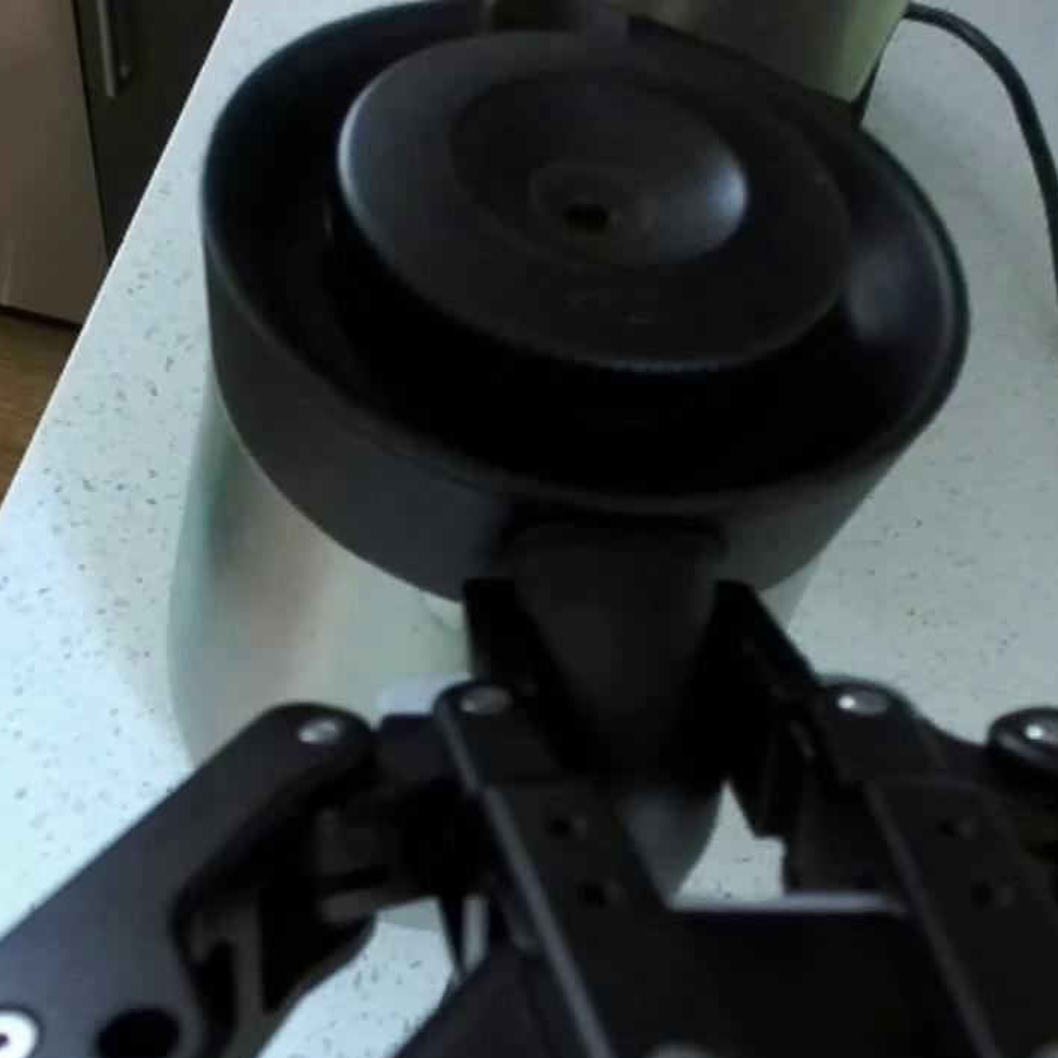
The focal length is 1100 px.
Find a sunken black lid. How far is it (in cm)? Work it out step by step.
Location: (584, 279)
Edges: (208, 307), (960, 282)
Apparent span = √((960 − 208)² + (307 − 282)²) = 752 px
True span ≈ 11.5 cm
Distance = focal length × true span / apparent span = 1100 × 11.5 / 752 = 16.8 cm
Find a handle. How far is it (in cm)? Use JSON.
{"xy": [117, 65], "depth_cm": 104.3}
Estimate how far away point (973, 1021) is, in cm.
7.3
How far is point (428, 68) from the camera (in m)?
0.174
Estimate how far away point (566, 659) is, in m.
0.139
